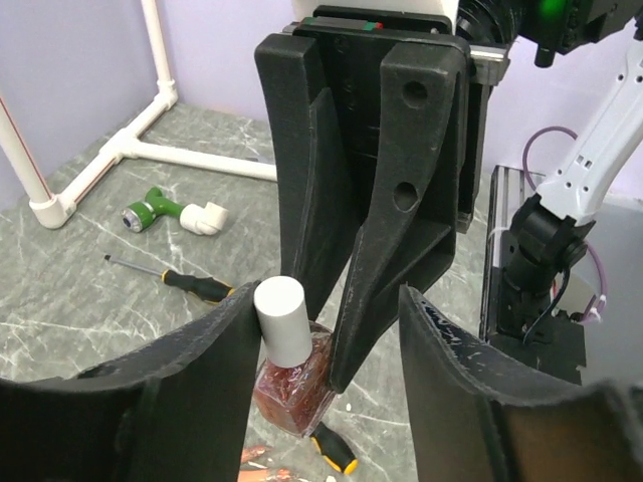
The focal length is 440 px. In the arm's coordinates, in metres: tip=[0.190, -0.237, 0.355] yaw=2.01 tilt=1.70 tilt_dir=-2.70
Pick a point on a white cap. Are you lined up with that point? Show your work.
White cap: pixel (278, 293)
Going straight down, the gripper lands at: (331, 321)
Gap right in the image ≈ -0.017 m
Gap up in the image ≈ -0.010 m, after correcting for the viewing angle (in raw pixels, the point is above the landing spot)
Image right, in the arm's axes = (cos(yaw), sin(yaw)) = (cos(2.01), sin(2.01)) = (-0.425, 0.905)
Image up, in the arm's axes = (-sin(yaw), cos(yaw)) = (-0.905, -0.425)
Move = gap right × image right + gap up × image up = -0.017 × (-0.425, 0.905) + (-0.010) × (-0.905, -0.425) = (0.016, -0.011) m
Target = tip + move = (0.190, -0.237) + (0.016, -0.011) = (0.206, -0.248) m
Length of the move = √(0.016² + (-0.011)²) = 0.019 m
Lined up (within 0.02 m)? 0.019 < 0.02, so yes
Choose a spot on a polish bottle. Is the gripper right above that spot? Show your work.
Polish bottle: pixel (293, 396)
Going straight down, the gripper lands at: (331, 321)
Gap right in the image ≈ -0.013 m
Gap up in the image ≈ -0.023 m
Image right, in the arm's axes = (cos(yaw), sin(yaw)) = (cos(2.01), sin(2.01)) = (-0.425, 0.905)
Image up, in the arm's axes = (-sin(yaw), cos(yaw)) = (-0.905, -0.425)
Move = gap right × image right + gap up × image up = -0.013 × (-0.425, 0.905) + (-0.023) × (-0.905, -0.425) = (0.026, -0.002) m
Target = tip + move = (0.190, -0.237) + (0.026, -0.002) = (0.216, -0.239) m
Length of the move = √(0.026² + (-0.002)²) = 0.026 m
Lined up (within 0.02 m)? 0.026 ≥ 0.02, so no
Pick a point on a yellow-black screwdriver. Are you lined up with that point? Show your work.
Yellow-black screwdriver: pixel (208, 288)
Going straight down, the gripper lands at: (331, 321)
Gap right in the image ≈ -0.154 m
Gap up in the image ≈ 0.255 m
Image right, in the arm's axes = (cos(yaw), sin(yaw)) = (cos(2.01), sin(2.01)) = (-0.425, 0.905)
Image up, in the arm's axes = (-sin(yaw), cos(yaw)) = (-0.905, -0.425)
Move = gap right × image right + gap up × image up = -0.154 × (-0.425, 0.905) + 0.255 × (-0.905, -0.425) = (-0.165, -0.248) m
Target = tip + move = (0.190, -0.237) + (-0.165, -0.248) = (0.025, -0.485) m
Length of the move = √((-0.165)² + (-0.248)²) = 0.298 m
Lined up (within 0.02 m)? 0.298 ≥ 0.02, so no
